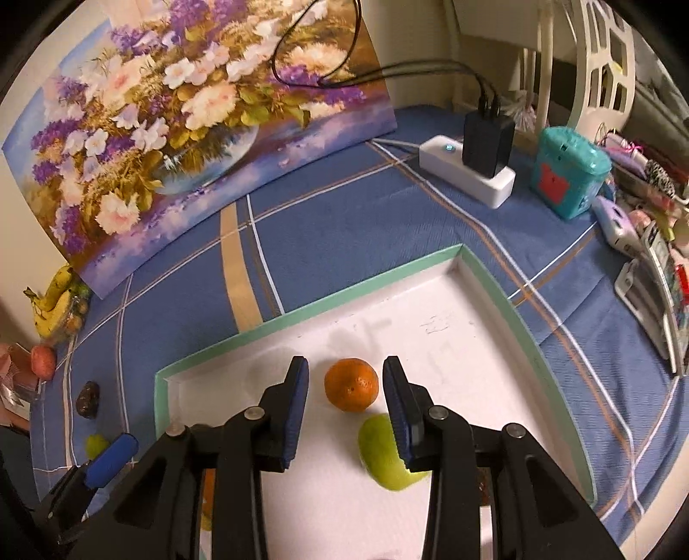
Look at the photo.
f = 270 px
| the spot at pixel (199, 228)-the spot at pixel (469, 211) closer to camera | The spot at pixel (469, 211) |
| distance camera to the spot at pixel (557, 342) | 156 millimeters |
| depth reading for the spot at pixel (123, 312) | 281 millimeters |
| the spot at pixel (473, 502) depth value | 39 millimeters |
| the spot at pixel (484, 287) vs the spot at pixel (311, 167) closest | The spot at pixel (484, 287) |
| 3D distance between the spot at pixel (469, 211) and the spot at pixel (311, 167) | 213 millimeters |
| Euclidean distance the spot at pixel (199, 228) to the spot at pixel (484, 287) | 350 millimeters |
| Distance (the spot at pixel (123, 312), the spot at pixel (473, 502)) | 419 millimeters |
